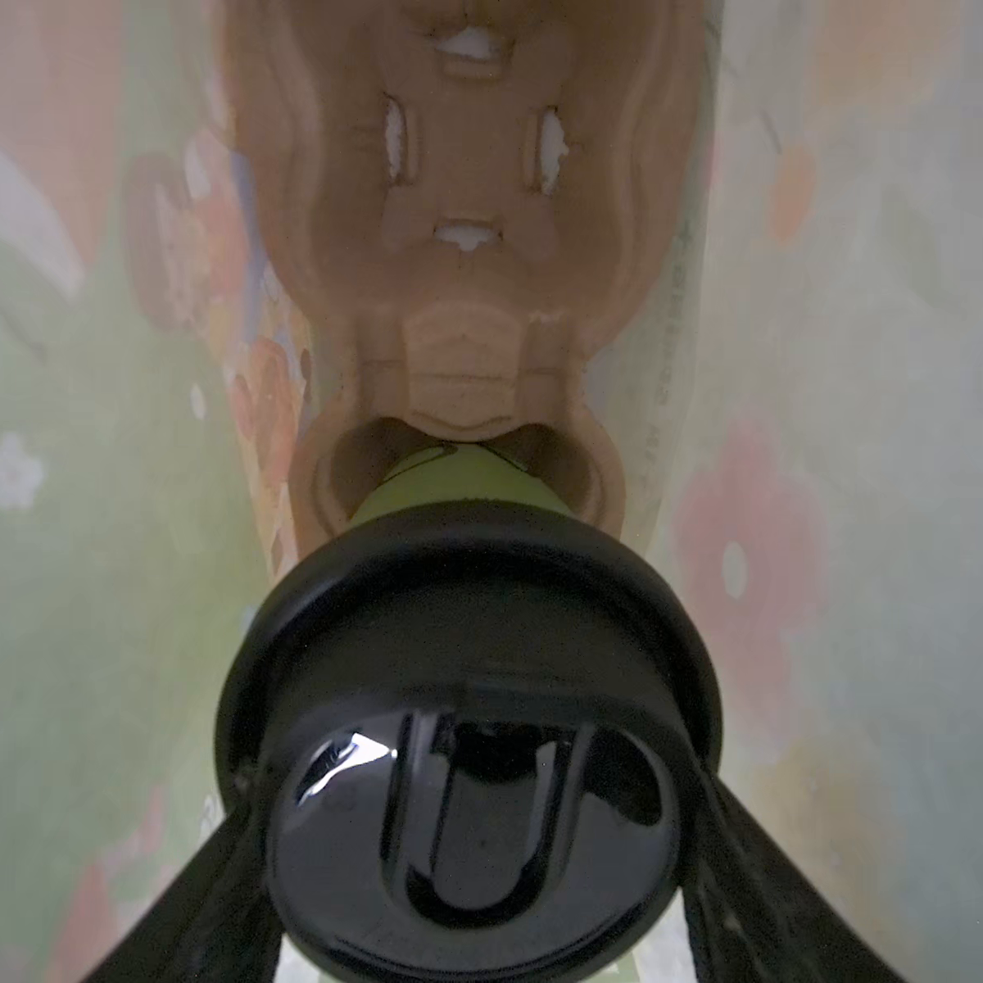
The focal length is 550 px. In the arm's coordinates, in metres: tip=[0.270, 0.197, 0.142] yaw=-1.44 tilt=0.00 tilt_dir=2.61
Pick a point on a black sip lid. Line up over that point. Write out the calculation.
Black sip lid: at (415, 742)
Spot straight below the gripper: (478, 799)
Error right in the image ≈ -0.008 m
Error up in the image ≈ 0.020 m
Image right, in the arm's axes = (cos(yaw), sin(yaw)) = (cos(-1.44), sin(-1.44)) = (0.130, -0.991)
Image up, in the arm's axes = (-sin(yaw), cos(yaw)) = (0.991, 0.130)
Move = error right · image right + error up · image up = -0.008 · (0.130, -0.991) + 0.020 · (0.991, 0.130) = (0.019, 0.011) m
Target = tip + move = (0.270, 0.197) + (0.019, 0.011) = (0.289, 0.208) m
Length of the move = √(0.019² + 0.011²) = 0.022 m
Lined up before the move (within 0.02 m)? 0.022 ≥ 0.02, so no
